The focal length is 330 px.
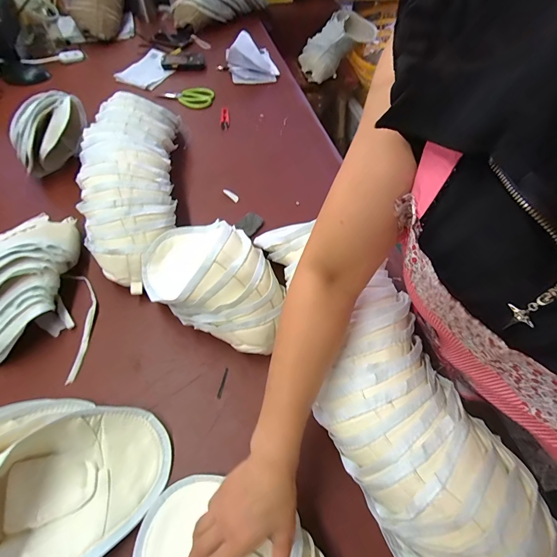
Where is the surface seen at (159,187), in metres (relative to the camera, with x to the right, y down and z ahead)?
(-0.240, -0.184, 0.659)

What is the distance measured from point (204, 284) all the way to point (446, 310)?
1.141 ft

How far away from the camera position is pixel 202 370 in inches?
22.31

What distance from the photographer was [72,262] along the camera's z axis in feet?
2.080

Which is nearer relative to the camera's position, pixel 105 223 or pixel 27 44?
pixel 105 223

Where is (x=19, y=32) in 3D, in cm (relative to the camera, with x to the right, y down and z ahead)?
(-84.0, -79.7, 106.0)

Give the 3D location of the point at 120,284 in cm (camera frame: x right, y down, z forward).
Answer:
(-30.0, 1.1, 62.2)

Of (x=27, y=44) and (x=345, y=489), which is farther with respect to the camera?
(x=27, y=44)

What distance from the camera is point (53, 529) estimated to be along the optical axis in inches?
15.83

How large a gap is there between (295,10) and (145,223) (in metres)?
1.341

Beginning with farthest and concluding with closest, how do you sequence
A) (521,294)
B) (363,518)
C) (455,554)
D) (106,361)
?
(106,361), (363,518), (455,554), (521,294)

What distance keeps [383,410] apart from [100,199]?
0.574 m

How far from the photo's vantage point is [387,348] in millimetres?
430

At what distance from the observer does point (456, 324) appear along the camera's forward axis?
262 millimetres

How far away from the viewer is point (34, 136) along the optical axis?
727 mm

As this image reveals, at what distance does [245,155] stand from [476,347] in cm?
83.8

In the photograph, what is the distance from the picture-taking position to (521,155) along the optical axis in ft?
0.580

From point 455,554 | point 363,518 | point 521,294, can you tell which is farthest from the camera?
point 363,518

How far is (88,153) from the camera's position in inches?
25.79

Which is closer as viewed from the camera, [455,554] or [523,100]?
[523,100]

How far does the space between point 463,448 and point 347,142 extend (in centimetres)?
157.8

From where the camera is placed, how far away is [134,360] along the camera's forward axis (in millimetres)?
569

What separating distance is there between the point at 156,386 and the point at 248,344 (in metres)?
0.173
